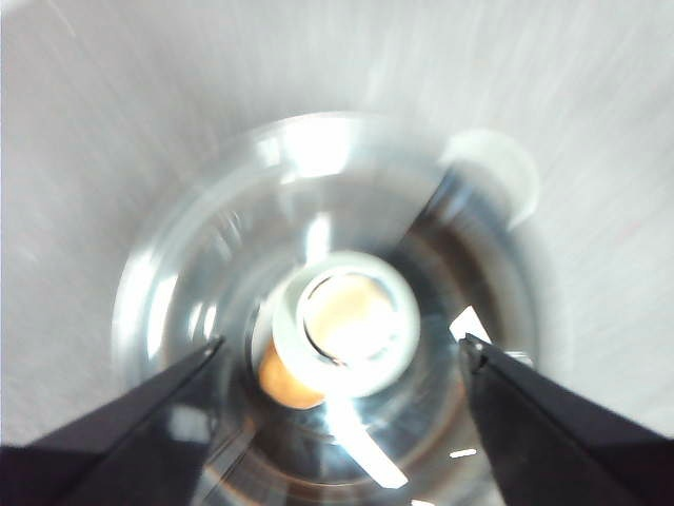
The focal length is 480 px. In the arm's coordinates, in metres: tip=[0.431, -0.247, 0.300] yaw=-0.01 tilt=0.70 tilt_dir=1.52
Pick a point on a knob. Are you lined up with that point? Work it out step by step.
Knob: at (343, 336)
Where the gripper would land, going straight down: (337, 381)
Gap right in the image ≈ 0.003 m
Gap up in the image ≈ 0.019 m
Image right, in the arm's axes = (cos(yaw), sin(yaw)) = (cos(-0.01), sin(-0.01)) = (1.000, -0.010)
Image up, in the arm's axes = (-sin(yaw), cos(yaw)) = (0.010, 1.000)
Move = gap right × image right + gap up × image up = 0.003 × (1.000, -0.010) + 0.019 × (0.010, 1.000) = (0.003, 0.019) m
Target = tip + move = (0.431, -0.247) + (0.003, 0.019) = (0.434, -0.228) m
Length of the move = √(0.003² + 0.019²) = 0.019 m
Lined up (within 0.02 m)? 0.019 < 0.02, so yes
